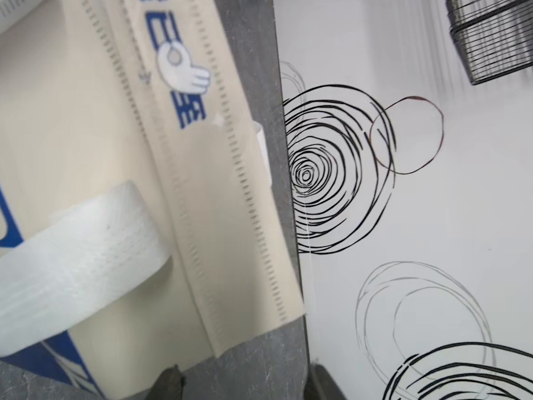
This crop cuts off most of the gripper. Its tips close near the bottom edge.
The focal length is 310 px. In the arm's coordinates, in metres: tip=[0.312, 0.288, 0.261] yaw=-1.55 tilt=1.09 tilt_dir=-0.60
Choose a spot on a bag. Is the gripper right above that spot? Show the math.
Bag: pixel (78, 158)
Where the gripper would land: (192, 371)
Error right in the image ≈ -0.050 m
Error up in the image ≈ 0.061 m
Image right, in the arm's axes = (cos(yaw), sin(yaw)) = (cos(-1.55), sin(-1.55)) = (0.021, -1.000)
Image up, in the arm's axes = (-sin(yaw), cos(yaw)) = (1.000, 0.021)
Move = error right · image right + error up · image up = -0.050 · (0.021, -1.000) + 0.061 · (1.000, 0.021) = (0.060, 0.051) m
Goal = tip + move = (0.312, 0.288) + (0.060, 0.051) = (0.372, 0.339) m
Distance to move = √(0.060² + 0.051²) = 0.079 m
Lined up (within 0.02 m)? 0.079 ≥ 0.02, so no
